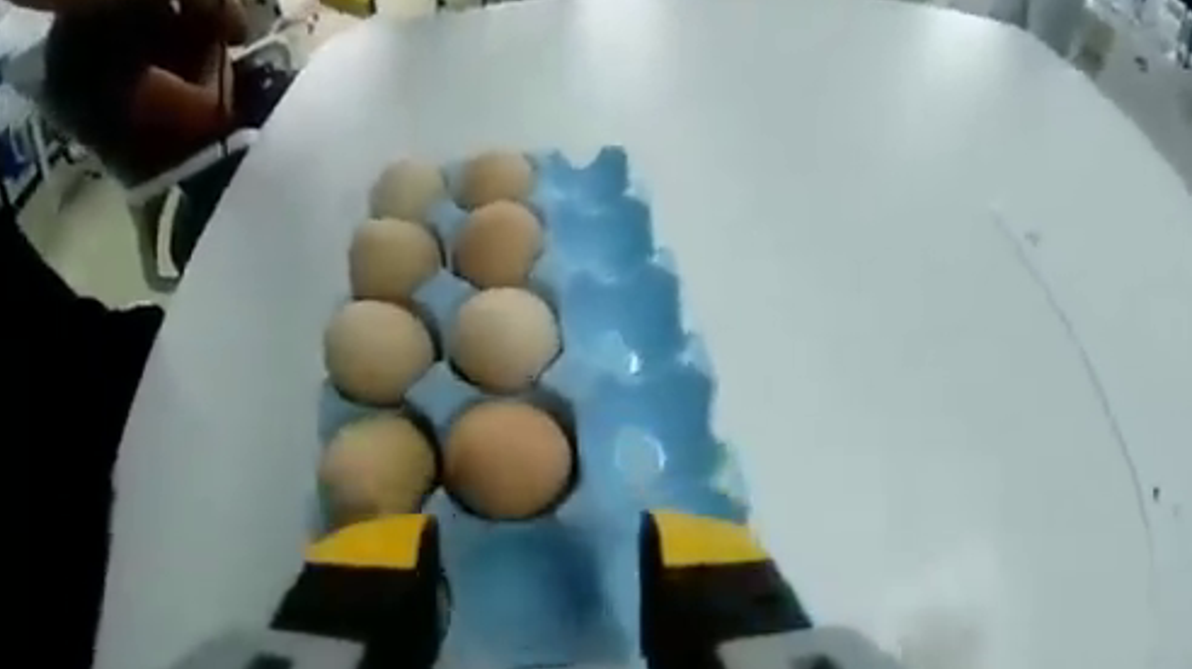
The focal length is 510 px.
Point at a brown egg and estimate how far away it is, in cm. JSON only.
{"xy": [509, 454], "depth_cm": 14.1}
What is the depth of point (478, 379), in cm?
16.8
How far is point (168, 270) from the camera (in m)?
0.801
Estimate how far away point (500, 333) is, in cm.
16.9
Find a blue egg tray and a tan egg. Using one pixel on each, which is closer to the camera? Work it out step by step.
Blue egg tray: pixel (546, 587), depth ≈ 13.1 cm
Tan egg: pixel (497, 248), depth ≈ 20.0 cm
Depths: 13.1 < 20.0
Closer to the camera: blue egg tray
